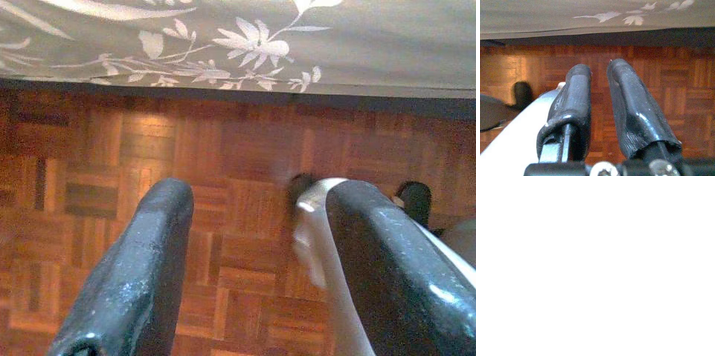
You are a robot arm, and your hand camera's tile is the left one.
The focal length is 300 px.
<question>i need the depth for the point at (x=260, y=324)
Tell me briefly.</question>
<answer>That's 70.2 centimeters.</answer>
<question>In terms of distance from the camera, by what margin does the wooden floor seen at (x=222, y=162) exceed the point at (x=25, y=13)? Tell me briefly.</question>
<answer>Depth difference is 36.8 centimeters.</answer>
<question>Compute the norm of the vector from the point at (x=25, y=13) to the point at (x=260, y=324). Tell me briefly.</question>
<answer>Around 70.8 centimeters.</answer>
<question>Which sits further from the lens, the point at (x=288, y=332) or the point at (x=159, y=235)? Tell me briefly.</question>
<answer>My answer is the point at (x=288, y=332).</answer>
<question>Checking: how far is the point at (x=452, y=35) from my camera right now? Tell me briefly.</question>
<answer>26.4 centimeters from the camera.</answer>
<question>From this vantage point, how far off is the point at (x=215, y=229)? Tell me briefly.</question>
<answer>I'd say 68.9 centimeters.</answer>
